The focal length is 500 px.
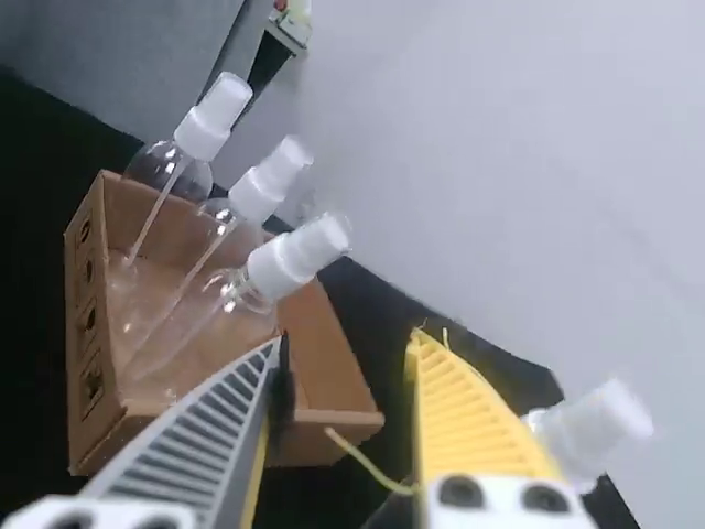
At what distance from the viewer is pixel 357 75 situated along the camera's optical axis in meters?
1.557

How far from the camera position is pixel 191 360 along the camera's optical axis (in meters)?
0.250

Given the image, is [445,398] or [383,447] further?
[383,447]

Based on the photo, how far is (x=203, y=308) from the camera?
229 mm

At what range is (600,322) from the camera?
32.39 inches

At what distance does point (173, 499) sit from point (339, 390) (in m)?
0.261

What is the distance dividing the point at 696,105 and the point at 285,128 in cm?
131.9

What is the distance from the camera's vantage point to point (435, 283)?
111.7 cm

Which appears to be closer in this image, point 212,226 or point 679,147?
point 212,226

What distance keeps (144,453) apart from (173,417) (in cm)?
1.0

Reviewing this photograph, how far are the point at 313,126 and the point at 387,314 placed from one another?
4.075ft

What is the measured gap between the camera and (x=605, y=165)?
2.880ft

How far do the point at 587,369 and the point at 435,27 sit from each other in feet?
3.112

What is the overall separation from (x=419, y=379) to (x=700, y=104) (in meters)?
0.896

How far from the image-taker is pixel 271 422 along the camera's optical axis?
114mm

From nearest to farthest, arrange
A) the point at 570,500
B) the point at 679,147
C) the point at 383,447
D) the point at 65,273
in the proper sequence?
1. the point at 570,500
2. the point at 65,273
3. the point at 383,447
4. the point at 679,147

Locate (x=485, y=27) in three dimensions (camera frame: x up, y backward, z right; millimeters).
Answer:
(546, -1181, 341)

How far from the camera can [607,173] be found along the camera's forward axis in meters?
0.871

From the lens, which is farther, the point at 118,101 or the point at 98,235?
the point at 118,101

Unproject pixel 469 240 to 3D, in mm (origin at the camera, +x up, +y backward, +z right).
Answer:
(40, -1069, 277)

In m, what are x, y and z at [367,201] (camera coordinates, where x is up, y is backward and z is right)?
(0.161, -1.378, 0.075)

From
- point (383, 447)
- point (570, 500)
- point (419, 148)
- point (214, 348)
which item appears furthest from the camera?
point (419, 148)

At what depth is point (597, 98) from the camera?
3.006ft
